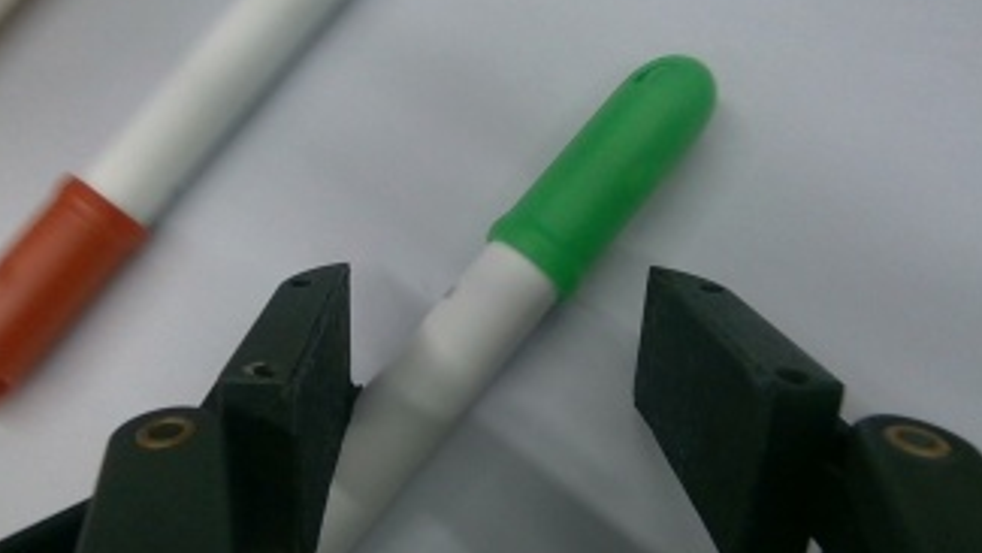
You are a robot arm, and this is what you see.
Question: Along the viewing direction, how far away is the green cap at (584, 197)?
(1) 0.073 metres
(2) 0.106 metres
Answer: (2)

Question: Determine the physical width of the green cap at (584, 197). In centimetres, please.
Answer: 1.5 centimetres.

